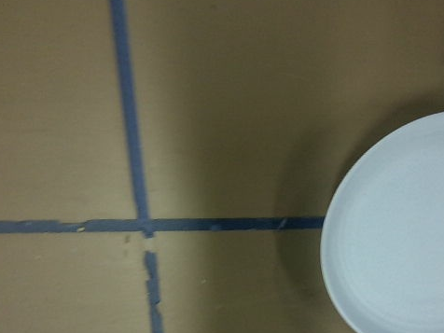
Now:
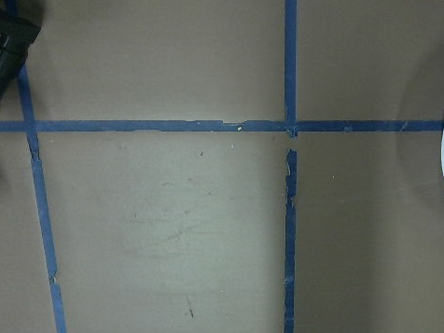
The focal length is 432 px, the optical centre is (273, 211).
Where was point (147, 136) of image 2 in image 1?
out of view
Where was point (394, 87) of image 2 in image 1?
[267, 179]
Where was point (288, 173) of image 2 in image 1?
[148, 277]
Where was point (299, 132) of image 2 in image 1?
[157, 232]
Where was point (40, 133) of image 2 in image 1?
out of view
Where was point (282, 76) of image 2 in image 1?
[128, 167]
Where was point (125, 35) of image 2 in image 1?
out of view
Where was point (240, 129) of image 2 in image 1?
[82, 229]
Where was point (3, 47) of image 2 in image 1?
out of view
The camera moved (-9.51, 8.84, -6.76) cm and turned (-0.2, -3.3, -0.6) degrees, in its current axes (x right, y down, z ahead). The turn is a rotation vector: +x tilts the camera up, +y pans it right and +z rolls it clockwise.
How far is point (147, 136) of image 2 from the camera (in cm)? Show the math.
Match in image 1: out of view, so can't triangulate
Estimated depth ~ 40.4 cm
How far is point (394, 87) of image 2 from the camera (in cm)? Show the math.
Match in image 1: (267, 179)
Lens distortion: small
Without the rotation = (267, 179) rotated by (0.2, 3.3, 0.6) degrees = (292, 178)
Parallax in x = 292 - 394 = -102 px
Pixels from centre = 292 - 273 = 19 px
Depth = (focal length * move right - pixels from centre * move ahead) / parallax = (432 * (-9.51) - 19 * (-6.76)) / (-102) = (-4108.32 - (-128.44)) / (-102) = -3979.88 / (-102) = 39.0 cm
